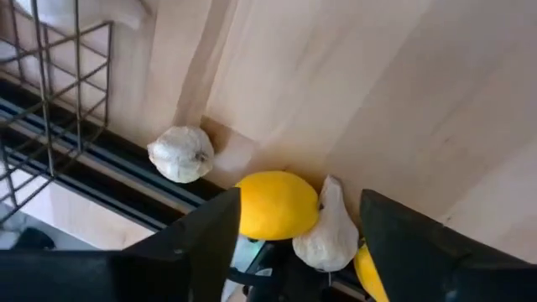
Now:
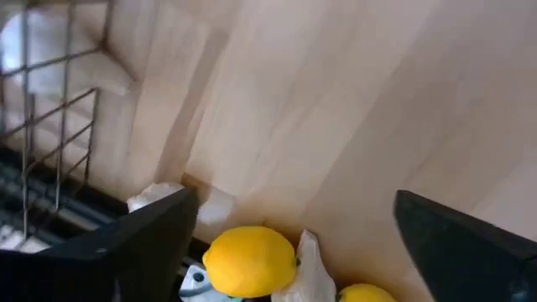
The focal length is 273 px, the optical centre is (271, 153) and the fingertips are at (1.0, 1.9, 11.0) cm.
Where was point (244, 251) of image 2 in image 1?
[267, 196]
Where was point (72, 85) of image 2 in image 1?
[83, 14]
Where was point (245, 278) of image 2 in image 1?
[267, 221]
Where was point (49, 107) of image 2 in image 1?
[59, 37]
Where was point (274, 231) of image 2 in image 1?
[297, 177]
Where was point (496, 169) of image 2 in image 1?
out of view
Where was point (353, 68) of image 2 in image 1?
out of view
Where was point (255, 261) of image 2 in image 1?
[277, 205]
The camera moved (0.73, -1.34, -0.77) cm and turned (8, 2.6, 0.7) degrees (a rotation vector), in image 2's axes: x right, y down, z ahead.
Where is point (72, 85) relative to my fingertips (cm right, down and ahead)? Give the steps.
Same point in image 1: (83, 14)
Lens distortion: small
Corrected for the turn = (83, 14) rotated by (-8, -2.6, -0.7) degrees = (75, 58)
Parallax in y = 58 - 85 = -27 px
Pixels from centre = 58 - 153 = -95 px
Depth = (focal length * move down - pixels from centre * move ahead) / parallax = (273 * (-1.34) - (-95) * (-0.77)) / (-27) = (-365.82 - 73.15) / (-27) = -438.97 / (-27) = 16.3 cm
Right of the camera: about -12.0 cm
Down from the camera: about -4.2 cm
Offset = (right, down, depth) - fingertips = (-12.0, -4.2, 16.3) - (1.0, 1.9, 11.0) = (-13.0, -6.1, 5.3) cm
Would the fingertips close on that exact spot? no
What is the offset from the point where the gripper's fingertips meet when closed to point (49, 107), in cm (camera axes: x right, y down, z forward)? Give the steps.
Same point in image 1: (59, 37)
Lens distortion: small, but the shift is too small to rely on once the turn is undone
Depth by eye: about 20.2 cm
Right of the camera: about -16.6 cm
Down from the camera: about -3.5 cm
Offset = (right, down, depth) - fingertips = (-16.6, -3.5, 20.2) - (1.0, 1.9, 11.0) = (-17.6, -5.4, 9.2) cm
Would the fingertips close on that exact spot? no
